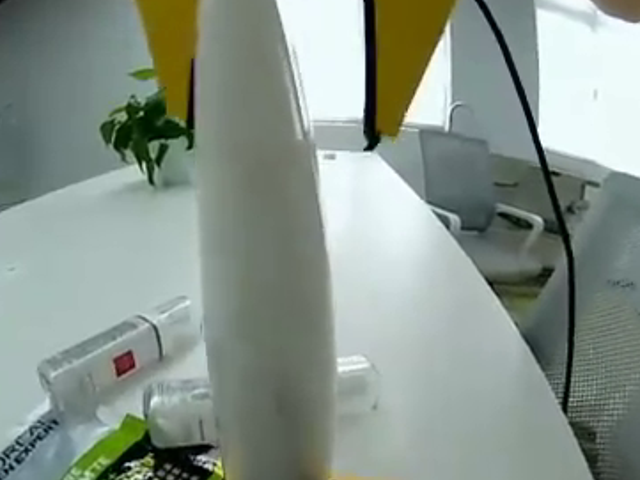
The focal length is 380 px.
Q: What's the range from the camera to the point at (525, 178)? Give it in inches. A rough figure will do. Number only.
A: 84
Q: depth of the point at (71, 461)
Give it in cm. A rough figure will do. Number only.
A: 13
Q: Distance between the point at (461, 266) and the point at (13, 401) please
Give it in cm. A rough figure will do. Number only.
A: 45
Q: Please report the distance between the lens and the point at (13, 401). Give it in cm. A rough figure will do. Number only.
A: 17
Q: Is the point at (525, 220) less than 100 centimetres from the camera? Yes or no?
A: No.
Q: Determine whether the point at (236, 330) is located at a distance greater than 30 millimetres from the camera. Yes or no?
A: Yes.
